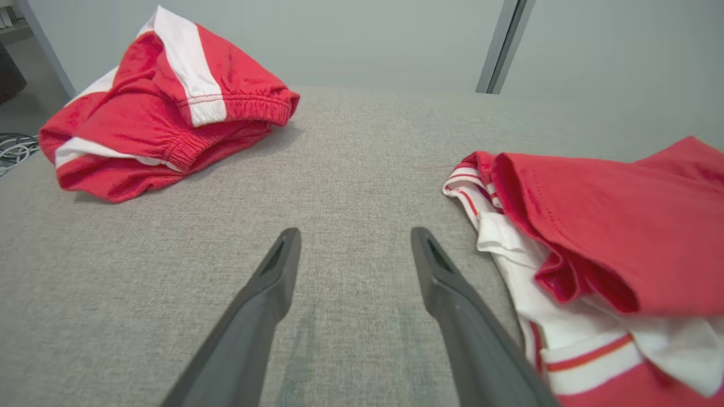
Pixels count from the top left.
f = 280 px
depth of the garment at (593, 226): 15.1cm
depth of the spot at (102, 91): 22.2cm
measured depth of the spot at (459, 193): 18.6cm
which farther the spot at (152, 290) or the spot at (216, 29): The spot at (216, 29)
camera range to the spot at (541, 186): 16.0cm
